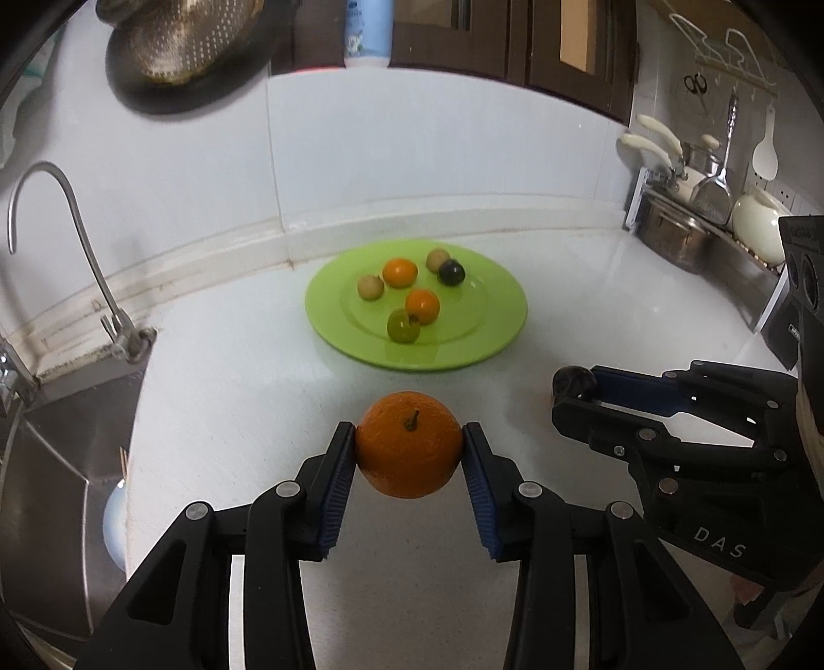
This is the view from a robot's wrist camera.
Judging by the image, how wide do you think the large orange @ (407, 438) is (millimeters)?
~38 mm
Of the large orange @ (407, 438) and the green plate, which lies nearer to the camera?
the large orange
